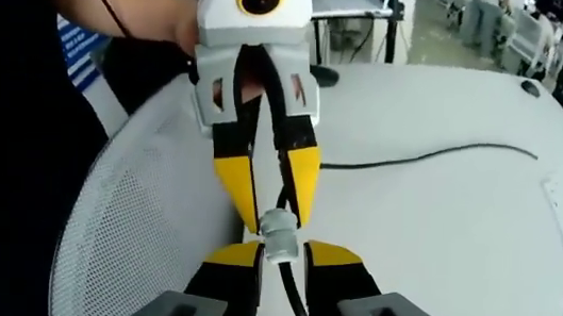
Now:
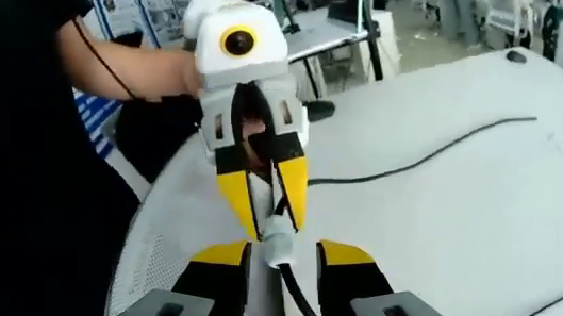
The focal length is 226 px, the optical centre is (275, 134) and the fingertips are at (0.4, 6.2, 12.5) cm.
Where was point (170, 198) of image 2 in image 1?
[143, 141]
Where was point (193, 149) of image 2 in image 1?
[177, 91]
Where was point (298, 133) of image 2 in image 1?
[311, 117]
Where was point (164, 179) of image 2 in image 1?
[142, 115]
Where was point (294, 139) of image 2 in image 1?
[306, 124]
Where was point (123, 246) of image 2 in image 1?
[84, 185]
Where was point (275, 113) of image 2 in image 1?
[285, 87]
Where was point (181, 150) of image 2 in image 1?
[164, 89]
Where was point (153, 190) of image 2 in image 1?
[127, 126]
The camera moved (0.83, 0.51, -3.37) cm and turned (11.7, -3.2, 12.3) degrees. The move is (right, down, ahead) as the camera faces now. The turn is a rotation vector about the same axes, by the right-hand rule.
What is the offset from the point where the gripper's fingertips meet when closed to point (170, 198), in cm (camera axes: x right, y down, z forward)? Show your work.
In image 1: (143, 141)
Lens distortion: too large to triangulate
Depth ~ 26.3 cm
Right of the camera ~ -13.6 cm
Down from the camera ~ 8.4 cm
From the fingertips = (right, down, depth) - fingertips = (-13.6, 8.4, 26.3) - (0.4, 6.2, 12.5) = (-14.0, 2.2, 13.8) cm
Between the fingers? no
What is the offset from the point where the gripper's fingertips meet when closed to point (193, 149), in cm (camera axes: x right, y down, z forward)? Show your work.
In image 1: (177, 91)
Lens distortion: small
Without the rotation = (177, 91) rotated by (-11.7, 3.2, -12.3) degrees = (191, 158)
Parallax in y = 158 - 149 = 9 px, too small to triangulate
Depth ~ 32.2 cm
Right of the camera ~ -12.3 cm
Down from the camera ~ 2.3 cm
From the fingertips = (right, down, depth) - fingertips = (-12.3, 2.3, 32.2) - (0.4, 6.2, 12.5) = (-12.7, -3.9, 19.7) cm
Between the fingers? no
